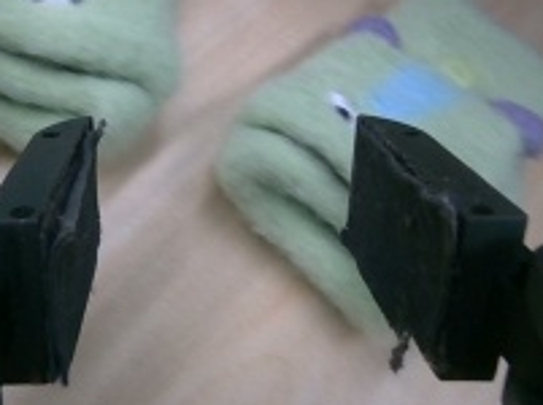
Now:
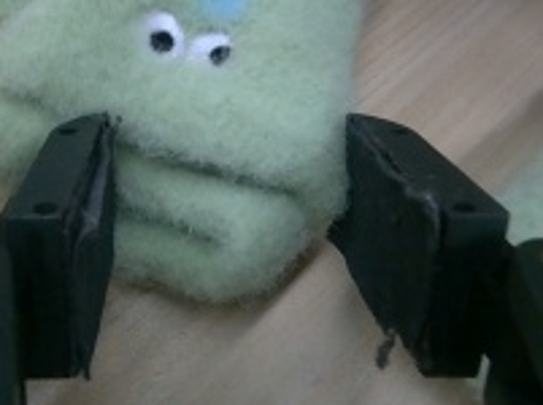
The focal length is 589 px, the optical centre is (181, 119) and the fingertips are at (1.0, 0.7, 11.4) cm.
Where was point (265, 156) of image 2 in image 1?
[115, 54]
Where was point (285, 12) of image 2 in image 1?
out of view
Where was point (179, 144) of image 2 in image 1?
[54, 47]
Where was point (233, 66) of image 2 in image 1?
[87, 2]
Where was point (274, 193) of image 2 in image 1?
[124, 79]
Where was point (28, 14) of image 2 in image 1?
out of view
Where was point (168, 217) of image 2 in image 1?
[51, 100]
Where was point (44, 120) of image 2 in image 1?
out of view
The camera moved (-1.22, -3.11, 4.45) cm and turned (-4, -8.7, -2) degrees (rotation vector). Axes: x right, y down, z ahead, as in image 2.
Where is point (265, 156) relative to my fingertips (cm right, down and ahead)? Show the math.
Match in image 1: (115, 54)
Lens distortion: small
With the camera's turn undone = (115, 54) rotated by (4, 8.7, 2) degrees = (208, 12)
Disparity in y = 12 − 156 = -144 px
Pixels from centre = 12 − 119 = -107 px
Depth = (focal length × move down − pixels from centre × move ahead) ÷ disparity = (589 × (-3.11) − (-107) × 4.45) ÷ (-144) = (-1831.79 − (-476.15)) ÷ (-144) = -1355.64 ÷ (-144) = 9.4 cm
Right of the camera = (x − centre x) × depth ÷ focal length = (265 − 181) × 9.4 ÷ 589 = 1.3 cm
Down from the camera = (y − centre y) × depth ÷ focal length = (156 − 119) × 9.4 ÷ 589 = 0.6 cm
Offset = (right, down, depth) − fingertips = (1.3, 0.6, 9.4) − (1.0, 0.7, 11.4) = (0.3, -0.1, -2.0) cm
Would closing now pinch that exact spot? yes
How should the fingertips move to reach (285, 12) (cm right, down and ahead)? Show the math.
Match in image 1: out of view, so can't triangulate
Depth by eye ≈ 11.3 cm
Right of the camera = (x − centre x) × depth ÷ focal length = (285 − 181) × 11.3 ÷ 589 = 2.0 cm
Down from the camera = (y − centre y) × depth ÷ focal length = (12 − 119) × 11.3 ÷ 589 = -2.1 cm
Offset = (right, down, depth) − fingertips = (2.0, -2.1, 11.3) − (1.0, 0.7, 11.4) = (1.0, -2.8, -0.1) cm
Would closing now pinch that exact spot? no
